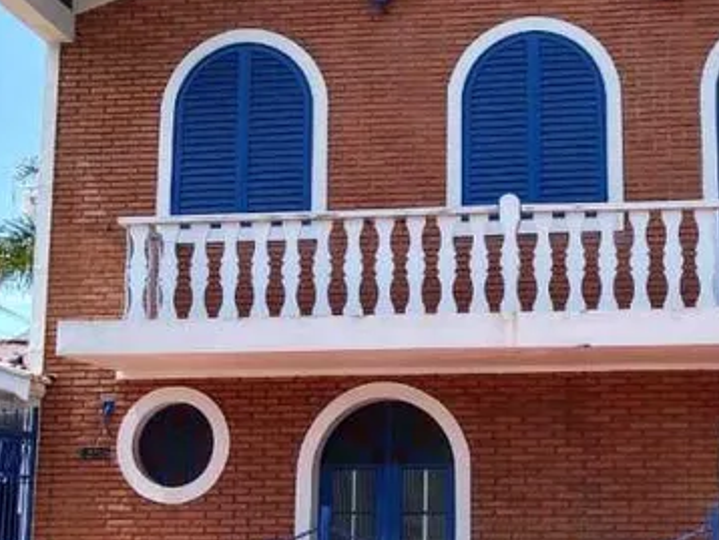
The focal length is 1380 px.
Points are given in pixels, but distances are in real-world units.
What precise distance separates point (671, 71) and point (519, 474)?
3.41 m

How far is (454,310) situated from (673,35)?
2917 mm

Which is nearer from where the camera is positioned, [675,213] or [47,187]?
[675,213]

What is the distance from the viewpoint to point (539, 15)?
11.1 metres

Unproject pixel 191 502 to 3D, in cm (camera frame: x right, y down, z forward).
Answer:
(-129, 181, 1088)

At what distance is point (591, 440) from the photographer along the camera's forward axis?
33.8 ft

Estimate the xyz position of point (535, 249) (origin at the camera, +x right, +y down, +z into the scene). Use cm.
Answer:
(131, -15, 1021)

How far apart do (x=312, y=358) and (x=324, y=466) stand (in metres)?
0.99

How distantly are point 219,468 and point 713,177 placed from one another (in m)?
4.46

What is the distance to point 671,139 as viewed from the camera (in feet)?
35.0

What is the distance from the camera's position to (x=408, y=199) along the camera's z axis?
11.0m

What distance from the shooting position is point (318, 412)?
10.8 m

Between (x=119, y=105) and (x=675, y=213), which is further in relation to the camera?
(x=119, y=105)

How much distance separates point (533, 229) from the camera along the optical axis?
1010 centimetres

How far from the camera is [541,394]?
34.3ft

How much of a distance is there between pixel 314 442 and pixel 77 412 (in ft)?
6.45

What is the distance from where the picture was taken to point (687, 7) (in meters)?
10.9

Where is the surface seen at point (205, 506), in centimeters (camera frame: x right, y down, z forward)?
(-118, 184, 1086)

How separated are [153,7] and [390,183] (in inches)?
105

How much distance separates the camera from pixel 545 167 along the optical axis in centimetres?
1086
